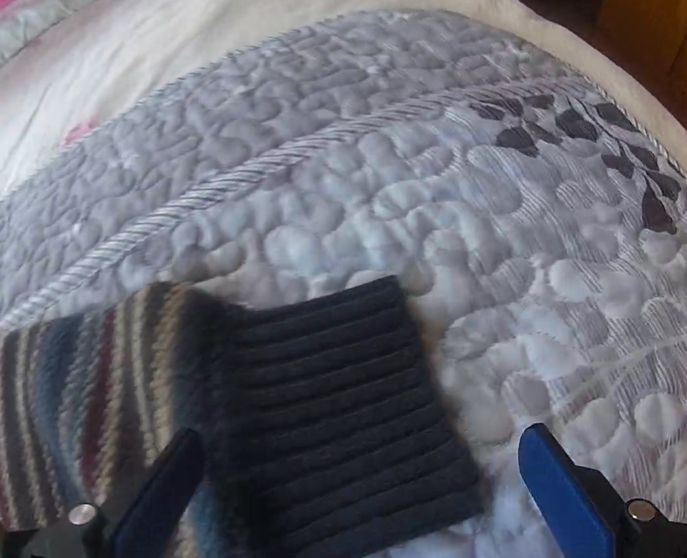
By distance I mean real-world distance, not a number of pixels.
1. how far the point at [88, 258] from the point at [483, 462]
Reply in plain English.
The vector from the point at [88, 258] to the point at [483, 462] has a length of 213mm.
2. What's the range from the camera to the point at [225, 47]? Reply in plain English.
The distance between the camera and the point at [225, 47] comes out to 266mm.
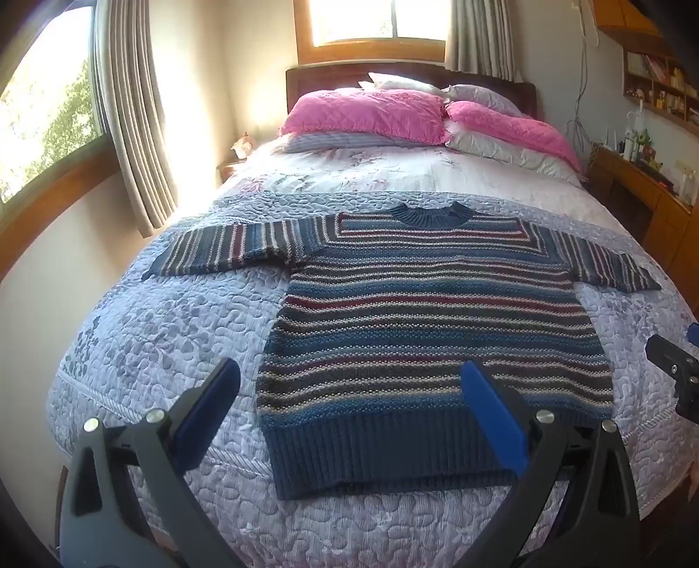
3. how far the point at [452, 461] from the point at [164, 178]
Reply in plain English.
The vector from the point at [452, 461] to the point at [164, 178] has a length of 1486mm.
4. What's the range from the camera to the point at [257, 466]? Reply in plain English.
The distance between the camera and the point at [257, 466] comes out to 233mm.
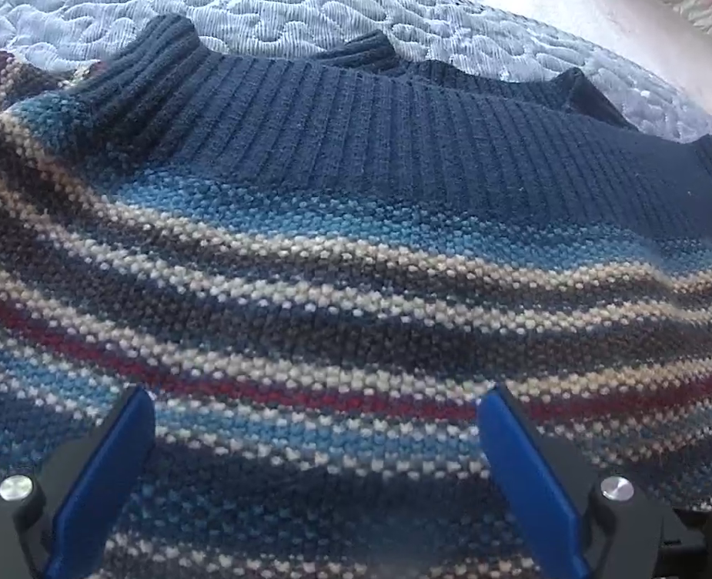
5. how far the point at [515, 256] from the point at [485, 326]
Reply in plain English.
The vector from the point at [515, 256] to the point at [485, 326] has a length of 32mm.
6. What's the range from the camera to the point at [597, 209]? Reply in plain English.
The distance between the camera and the point at [597, 209] comes out to 183mm.
